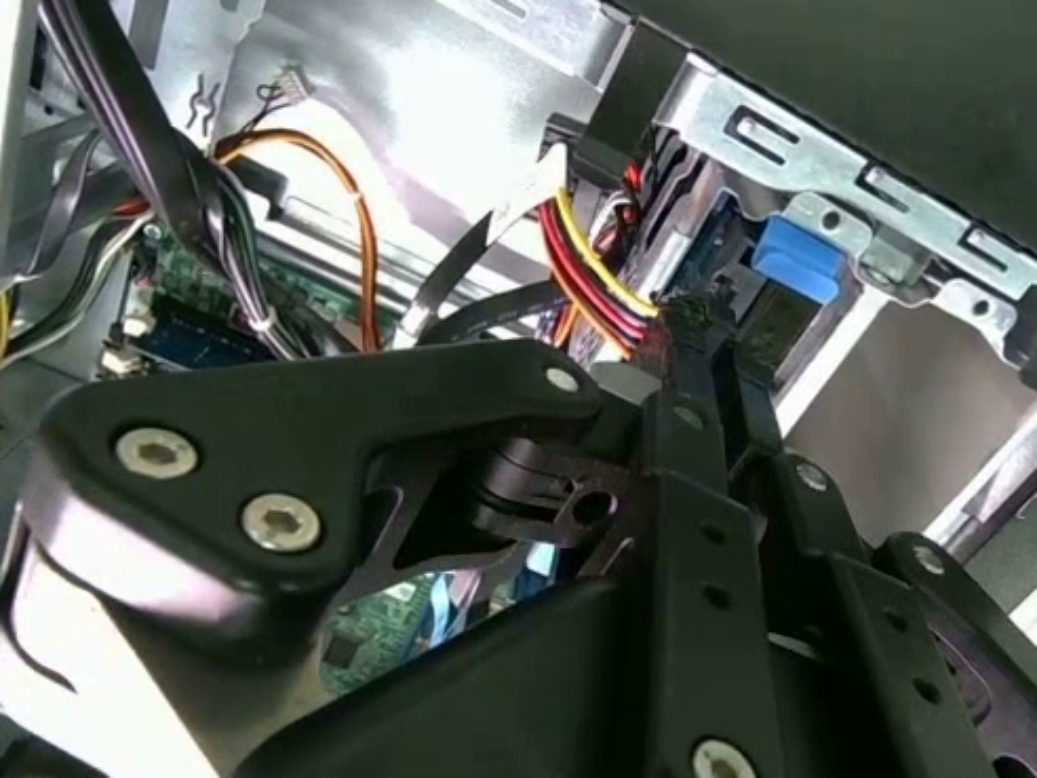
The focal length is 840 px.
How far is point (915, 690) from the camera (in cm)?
8.3
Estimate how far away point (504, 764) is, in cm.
6.5
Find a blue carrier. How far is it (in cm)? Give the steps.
Location: (787, 264)
Edge pixels: (757, 238), (840, 281)
Size in the image = sqrt((840 - 757)^2 + (281 - 238)^2) = 93 px
Actual size ≈ 1.7 cm
Depth = focal length * actual size / size in the image = 840 * 1.7 / 93 = 15.4 cm
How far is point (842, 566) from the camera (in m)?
0.101
